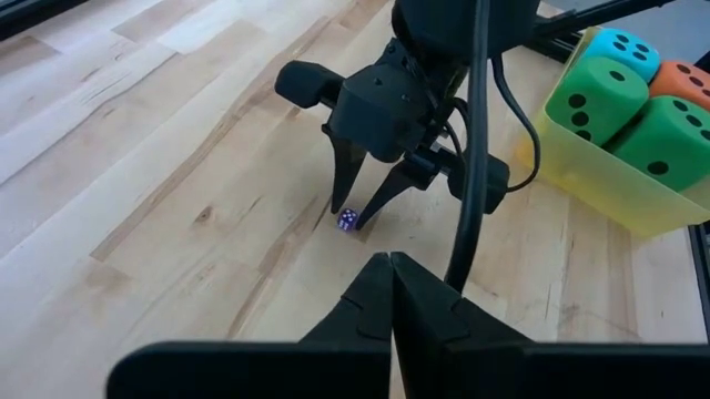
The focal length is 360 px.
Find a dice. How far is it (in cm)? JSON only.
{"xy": [600, 95], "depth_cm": 37.9}
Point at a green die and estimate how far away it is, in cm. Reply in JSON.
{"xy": [663, 144], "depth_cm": 36.8}
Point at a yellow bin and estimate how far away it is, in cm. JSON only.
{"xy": [590, 173], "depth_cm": 36.1}
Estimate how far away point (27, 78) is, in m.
0.33
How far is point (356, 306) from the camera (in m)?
0.07
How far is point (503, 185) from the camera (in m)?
0.24
